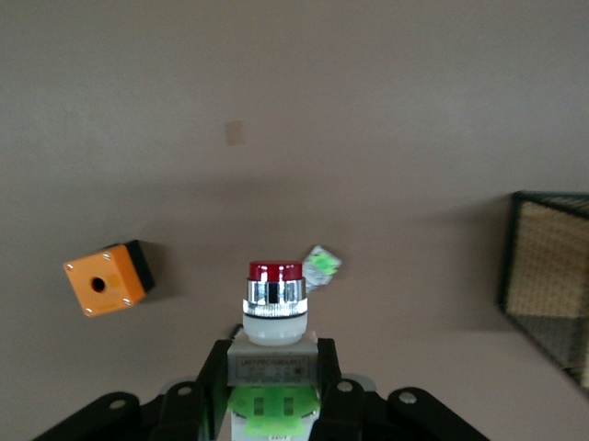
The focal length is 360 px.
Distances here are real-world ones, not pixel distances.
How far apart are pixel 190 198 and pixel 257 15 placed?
243mm

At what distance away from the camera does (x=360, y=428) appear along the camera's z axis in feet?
0.315

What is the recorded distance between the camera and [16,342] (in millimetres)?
570

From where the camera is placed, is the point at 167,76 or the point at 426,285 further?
the point at 426,285

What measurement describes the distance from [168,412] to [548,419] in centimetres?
60.6

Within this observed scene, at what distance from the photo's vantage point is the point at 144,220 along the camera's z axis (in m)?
0.497

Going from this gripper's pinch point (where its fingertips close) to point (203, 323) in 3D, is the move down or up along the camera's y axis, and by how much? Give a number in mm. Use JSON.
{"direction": "down", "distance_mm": 85}

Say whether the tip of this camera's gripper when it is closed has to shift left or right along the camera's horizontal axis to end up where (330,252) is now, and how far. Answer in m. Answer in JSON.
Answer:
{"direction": "right", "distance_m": 0.055}

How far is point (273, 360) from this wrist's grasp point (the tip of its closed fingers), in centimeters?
1.7

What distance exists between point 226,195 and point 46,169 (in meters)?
0.261

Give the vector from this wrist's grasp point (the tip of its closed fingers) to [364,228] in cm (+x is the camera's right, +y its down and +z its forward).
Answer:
(9.9, -5.7, 30.3)

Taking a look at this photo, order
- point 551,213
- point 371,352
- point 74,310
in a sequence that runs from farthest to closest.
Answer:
point 74,310, point 371,352, point 551,213

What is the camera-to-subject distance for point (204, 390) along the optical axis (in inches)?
4.69

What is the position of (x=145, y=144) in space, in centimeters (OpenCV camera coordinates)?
(-20.1, -10.6, 47.1)

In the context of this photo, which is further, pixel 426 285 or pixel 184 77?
pixel 426 285

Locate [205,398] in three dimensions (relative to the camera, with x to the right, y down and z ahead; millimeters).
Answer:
(-31, 58, 119)

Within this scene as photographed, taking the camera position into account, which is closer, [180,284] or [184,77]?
[184,77]

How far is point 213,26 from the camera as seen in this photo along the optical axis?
42.8 centimetres

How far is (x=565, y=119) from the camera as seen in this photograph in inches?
16.24

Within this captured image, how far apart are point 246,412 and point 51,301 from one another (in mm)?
536

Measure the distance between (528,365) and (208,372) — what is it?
52.2 cm

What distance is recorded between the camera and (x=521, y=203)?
0.430 meters

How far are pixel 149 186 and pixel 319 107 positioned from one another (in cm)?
25.1

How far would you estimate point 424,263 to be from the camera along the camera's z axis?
0.470 m

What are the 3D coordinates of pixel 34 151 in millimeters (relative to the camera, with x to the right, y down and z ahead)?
(-365, -102, 490)

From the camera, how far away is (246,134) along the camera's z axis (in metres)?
0.455

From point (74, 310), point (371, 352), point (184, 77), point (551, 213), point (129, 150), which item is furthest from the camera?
point (74, 310)
